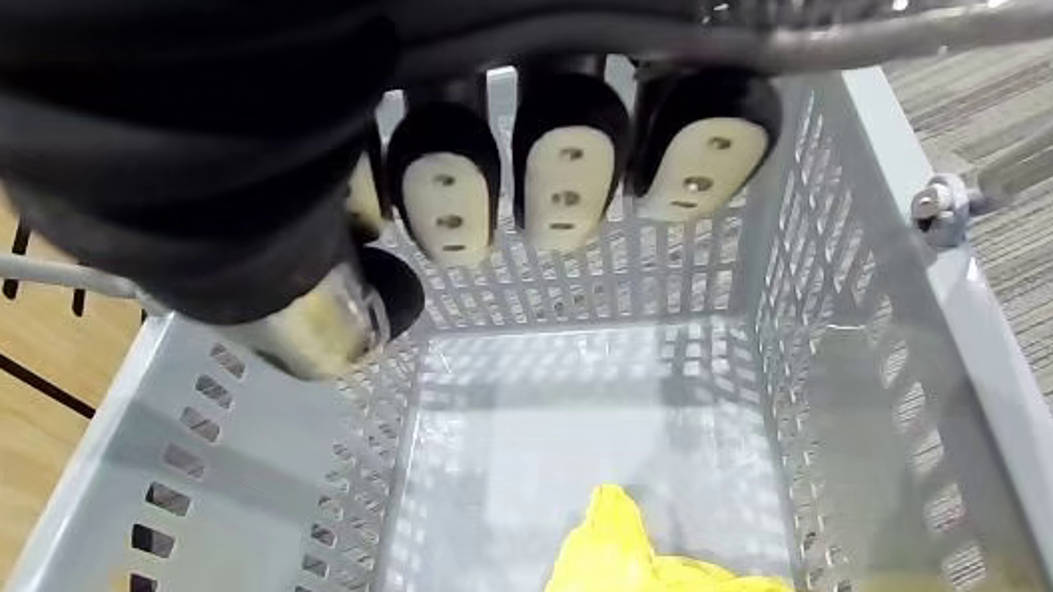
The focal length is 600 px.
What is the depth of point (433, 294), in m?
0.370
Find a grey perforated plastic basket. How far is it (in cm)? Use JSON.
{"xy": [262, 549], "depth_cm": 24.1}
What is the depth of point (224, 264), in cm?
6.4
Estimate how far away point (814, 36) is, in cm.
6.7
